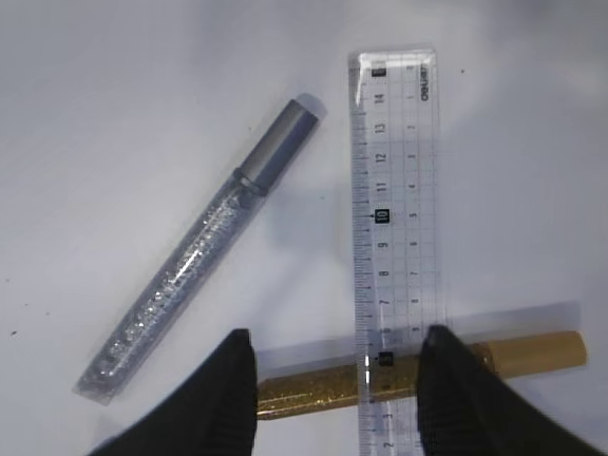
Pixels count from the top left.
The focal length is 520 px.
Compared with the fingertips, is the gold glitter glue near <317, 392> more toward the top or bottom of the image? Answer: Bottom
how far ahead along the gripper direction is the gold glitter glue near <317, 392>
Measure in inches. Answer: 1.8 in
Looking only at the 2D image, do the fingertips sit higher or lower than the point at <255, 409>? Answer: Higher
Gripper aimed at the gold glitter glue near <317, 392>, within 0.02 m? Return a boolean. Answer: False
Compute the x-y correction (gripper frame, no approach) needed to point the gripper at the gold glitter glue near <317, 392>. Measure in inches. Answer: 0.2 in to the left, 2.2 in down
